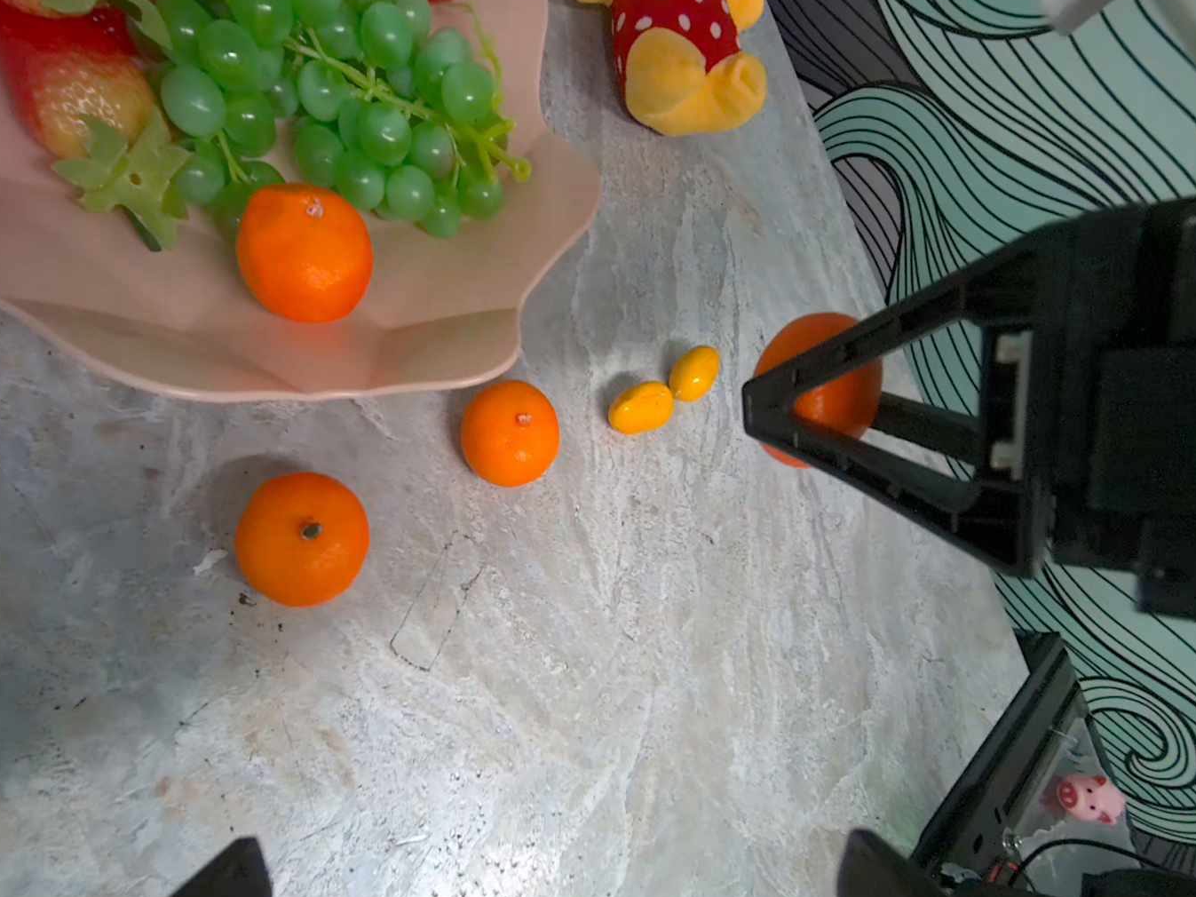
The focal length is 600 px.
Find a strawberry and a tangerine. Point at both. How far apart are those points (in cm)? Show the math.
Strawberry: at (68, 62), depth: about 17.5 cm
Tangerine: at (299, 543), depth: about 19.0 cm
Gap across the image: about 14.6 cm
Depth gap = 19.0 - 17.5 = 1.5 cm
Distance = sqrt(gap across the image^2 + depth gap^2) = sqrt(14.6^2 + 1.5^2) = 14.7 cm
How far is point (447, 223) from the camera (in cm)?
24.3
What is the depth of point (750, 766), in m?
0.31
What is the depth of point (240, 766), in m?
0.19
